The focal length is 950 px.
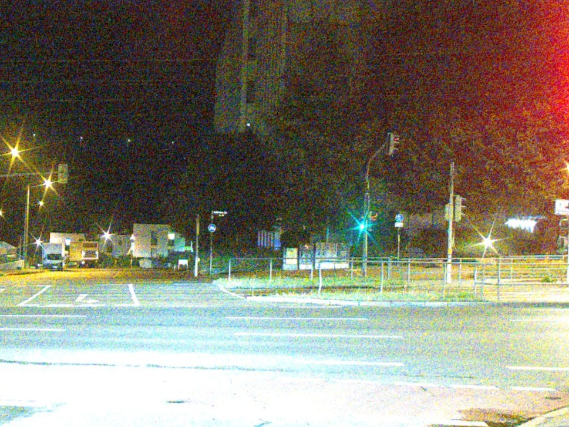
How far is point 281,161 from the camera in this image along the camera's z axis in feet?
177

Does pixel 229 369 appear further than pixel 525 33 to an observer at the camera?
No

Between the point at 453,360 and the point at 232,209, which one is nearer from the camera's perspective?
the point at 453,360

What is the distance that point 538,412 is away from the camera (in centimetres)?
996

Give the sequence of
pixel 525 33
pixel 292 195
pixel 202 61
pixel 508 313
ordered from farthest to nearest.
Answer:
1. pixel 292 195
2. pixel 525 33
3. pixel 202 61
4. pixel 508 313

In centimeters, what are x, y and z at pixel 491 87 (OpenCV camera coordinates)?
(1138, -665, 5423)

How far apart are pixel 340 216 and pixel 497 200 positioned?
8928 millimetres

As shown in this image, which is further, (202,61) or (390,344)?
(202,61)

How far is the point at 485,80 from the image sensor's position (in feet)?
178

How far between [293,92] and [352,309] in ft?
106

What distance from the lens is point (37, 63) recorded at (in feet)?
89.7

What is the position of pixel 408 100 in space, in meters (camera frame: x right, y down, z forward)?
(7.07, -6.20, 55.71)

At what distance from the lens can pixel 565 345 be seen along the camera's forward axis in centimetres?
1632

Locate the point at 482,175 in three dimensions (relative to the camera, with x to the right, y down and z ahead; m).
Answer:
(13.01, -2.35, 64.39)

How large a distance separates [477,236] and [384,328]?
4525 centimetres

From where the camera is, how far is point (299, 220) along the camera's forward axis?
52.2 metres

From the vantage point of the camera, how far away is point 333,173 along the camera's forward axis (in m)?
55.2

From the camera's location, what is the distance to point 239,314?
817 inches

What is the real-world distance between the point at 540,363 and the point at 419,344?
2.41 m

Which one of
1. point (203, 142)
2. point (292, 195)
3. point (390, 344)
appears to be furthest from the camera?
point (203, 142)

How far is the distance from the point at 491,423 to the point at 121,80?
929 inches

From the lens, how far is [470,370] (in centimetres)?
1302

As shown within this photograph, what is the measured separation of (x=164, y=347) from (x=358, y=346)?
315 centimetres
